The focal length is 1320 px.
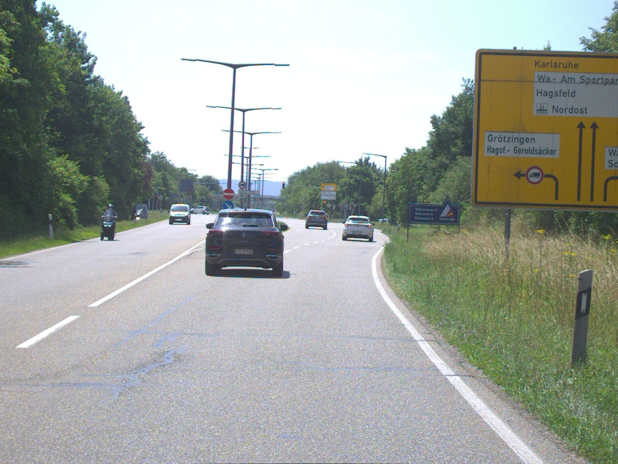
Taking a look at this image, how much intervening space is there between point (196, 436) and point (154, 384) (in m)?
2.69

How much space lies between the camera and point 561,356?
14007 mm

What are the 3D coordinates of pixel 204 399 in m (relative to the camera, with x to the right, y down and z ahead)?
(-0.84, 1.33, 10.58)

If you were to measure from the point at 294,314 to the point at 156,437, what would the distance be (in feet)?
33.9

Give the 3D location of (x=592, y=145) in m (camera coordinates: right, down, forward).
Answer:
(5.61, -1.69, 26.26)

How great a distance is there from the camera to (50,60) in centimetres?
6456

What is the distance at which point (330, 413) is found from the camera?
1003 centimetres

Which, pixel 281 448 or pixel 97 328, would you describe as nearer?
pixel 281 448

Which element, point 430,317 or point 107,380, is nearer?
point 107,380

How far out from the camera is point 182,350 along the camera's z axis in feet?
46.6

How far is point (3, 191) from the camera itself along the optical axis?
5682 cm

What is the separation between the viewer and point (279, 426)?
946 centimetres

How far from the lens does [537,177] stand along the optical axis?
26.3 metres

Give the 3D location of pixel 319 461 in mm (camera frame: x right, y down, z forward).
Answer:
(62, 1379, 8017)

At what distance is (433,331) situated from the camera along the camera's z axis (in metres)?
17.1

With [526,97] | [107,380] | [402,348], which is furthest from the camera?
[526,97]

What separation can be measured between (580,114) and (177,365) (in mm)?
15193

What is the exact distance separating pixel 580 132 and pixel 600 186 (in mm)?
1126

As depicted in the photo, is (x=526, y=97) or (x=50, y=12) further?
(x=50, y=12)

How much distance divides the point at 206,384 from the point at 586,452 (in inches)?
160

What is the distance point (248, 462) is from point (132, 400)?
2.81 meters

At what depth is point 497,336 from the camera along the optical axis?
15458 mm

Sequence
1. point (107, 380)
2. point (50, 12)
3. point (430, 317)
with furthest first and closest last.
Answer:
1. point (50, 12)
2. point (430, 317)
3. point (107, 380)
